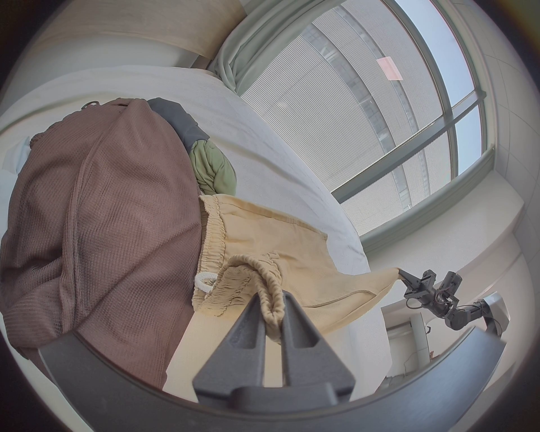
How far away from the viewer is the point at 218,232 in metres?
0.191

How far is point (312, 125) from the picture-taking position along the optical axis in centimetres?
105.5

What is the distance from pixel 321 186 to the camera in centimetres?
107.9

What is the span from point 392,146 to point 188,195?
171.6cm

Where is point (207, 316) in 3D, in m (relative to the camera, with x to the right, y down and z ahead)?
(-0.079, 0.127, 0.153)

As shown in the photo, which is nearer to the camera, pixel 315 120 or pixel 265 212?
pixel 265 212

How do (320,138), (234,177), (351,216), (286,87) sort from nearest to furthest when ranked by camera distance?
(234,177), (286,87), (320,138), (351,216)

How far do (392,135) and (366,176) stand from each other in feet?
1.580

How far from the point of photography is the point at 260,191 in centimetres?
38.3

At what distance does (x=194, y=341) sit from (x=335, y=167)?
1.520 metres

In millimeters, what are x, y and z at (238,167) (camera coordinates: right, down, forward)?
(-81, -128, 364)

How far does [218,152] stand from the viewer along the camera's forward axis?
26.3 cm

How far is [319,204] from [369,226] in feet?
4.448

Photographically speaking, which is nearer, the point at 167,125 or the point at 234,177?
the point at 167,125

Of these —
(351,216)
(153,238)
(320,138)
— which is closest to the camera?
(153,238)

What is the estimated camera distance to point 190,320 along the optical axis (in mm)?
137

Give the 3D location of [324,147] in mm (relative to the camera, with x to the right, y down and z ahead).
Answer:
(489, -612, 1183)

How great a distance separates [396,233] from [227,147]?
206.6 cm

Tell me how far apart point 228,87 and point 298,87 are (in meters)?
0.516

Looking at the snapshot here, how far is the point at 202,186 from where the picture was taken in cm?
23.9

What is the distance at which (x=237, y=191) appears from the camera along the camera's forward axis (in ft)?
1.032

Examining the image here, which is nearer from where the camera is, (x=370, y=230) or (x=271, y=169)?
(x=271, y=169)

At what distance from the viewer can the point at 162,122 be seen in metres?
0.169
